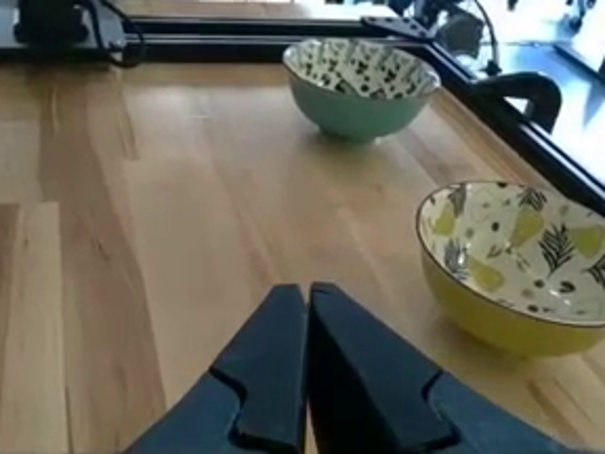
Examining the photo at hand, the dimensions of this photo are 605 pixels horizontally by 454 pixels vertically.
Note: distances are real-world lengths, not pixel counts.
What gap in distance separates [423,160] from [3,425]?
360 millimetres

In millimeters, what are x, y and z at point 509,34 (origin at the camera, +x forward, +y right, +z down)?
(3521, 1039, -975)

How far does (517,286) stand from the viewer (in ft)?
1.332

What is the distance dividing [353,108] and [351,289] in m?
0.161

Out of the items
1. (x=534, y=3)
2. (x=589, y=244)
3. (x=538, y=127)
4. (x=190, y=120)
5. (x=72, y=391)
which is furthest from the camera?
(x=534, y=3)

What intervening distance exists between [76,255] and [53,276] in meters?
0.022

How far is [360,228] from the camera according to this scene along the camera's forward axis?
0.449 m

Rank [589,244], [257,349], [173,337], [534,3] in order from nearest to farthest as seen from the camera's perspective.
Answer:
[257,349], [173,337], [589,244], [534,3]

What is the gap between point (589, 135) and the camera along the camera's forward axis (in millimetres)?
2706

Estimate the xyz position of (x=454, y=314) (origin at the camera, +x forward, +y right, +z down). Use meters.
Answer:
(0.354, 0.076, 0.044)

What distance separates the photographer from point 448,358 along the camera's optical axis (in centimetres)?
36.3

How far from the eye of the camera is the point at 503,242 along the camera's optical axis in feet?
1.360

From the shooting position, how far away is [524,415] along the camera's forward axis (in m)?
0.340

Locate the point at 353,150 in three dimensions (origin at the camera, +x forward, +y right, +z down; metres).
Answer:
(0.534, 0.039, -0.060)

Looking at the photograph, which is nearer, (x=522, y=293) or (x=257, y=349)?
(x=257, y=349)

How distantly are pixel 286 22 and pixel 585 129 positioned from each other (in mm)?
2350

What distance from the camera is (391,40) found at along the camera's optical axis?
71.2 cm

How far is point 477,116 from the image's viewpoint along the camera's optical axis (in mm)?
621

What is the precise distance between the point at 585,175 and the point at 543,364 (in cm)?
20.0

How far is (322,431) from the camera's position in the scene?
91 mm

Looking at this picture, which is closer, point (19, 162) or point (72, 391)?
point (72, 391)

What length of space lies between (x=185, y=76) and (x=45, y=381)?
0.355 metres

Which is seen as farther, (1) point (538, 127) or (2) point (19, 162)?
(1) point (538, 127)
